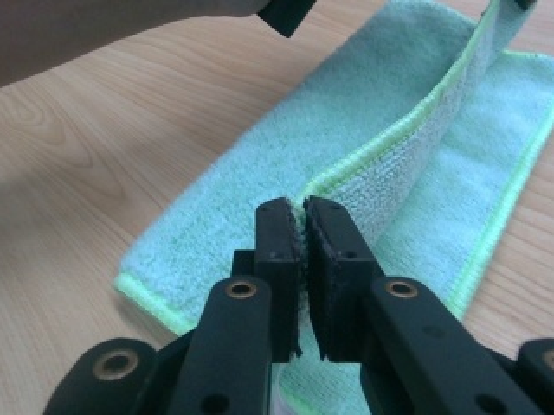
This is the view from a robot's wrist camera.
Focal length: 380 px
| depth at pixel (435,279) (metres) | 0.144 |
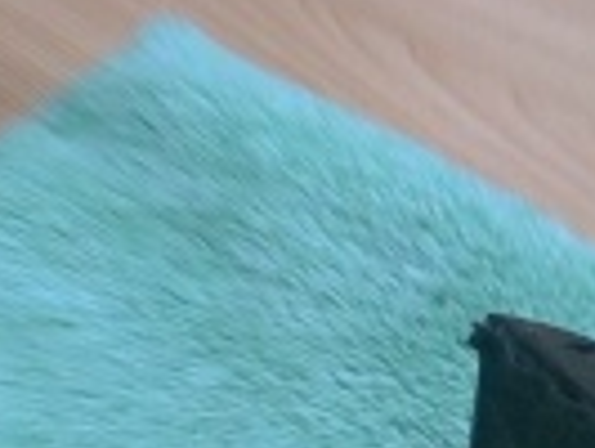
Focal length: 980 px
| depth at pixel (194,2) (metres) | 0.270 |
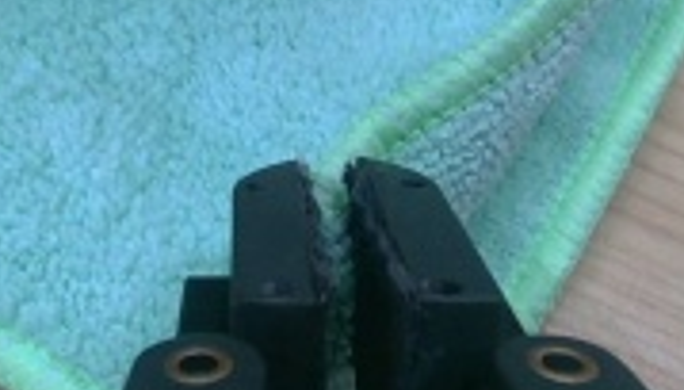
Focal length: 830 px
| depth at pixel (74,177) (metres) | 0.111 |
